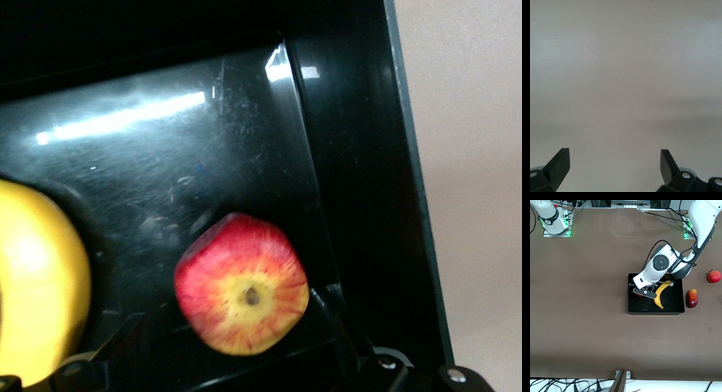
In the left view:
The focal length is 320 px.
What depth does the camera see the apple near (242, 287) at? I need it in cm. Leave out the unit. 14.9
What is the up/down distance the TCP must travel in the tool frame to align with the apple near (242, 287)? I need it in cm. 2.2 up
